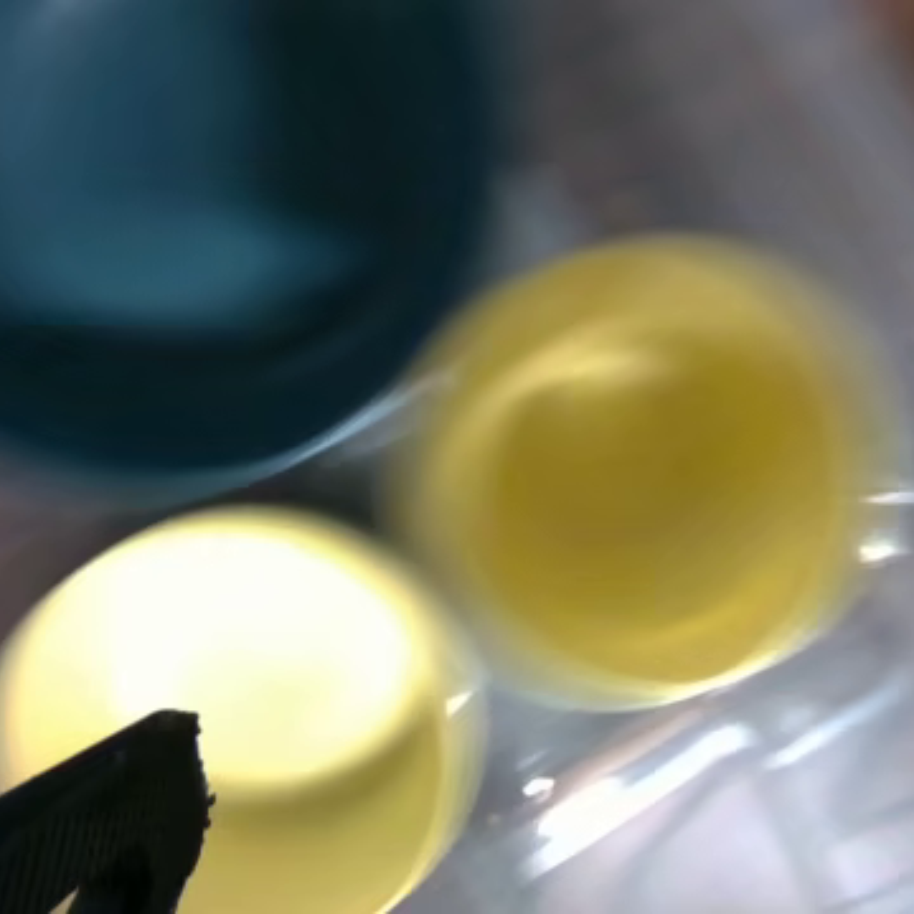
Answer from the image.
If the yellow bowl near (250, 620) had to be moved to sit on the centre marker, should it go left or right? right
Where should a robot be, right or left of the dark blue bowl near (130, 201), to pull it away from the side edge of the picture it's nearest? right
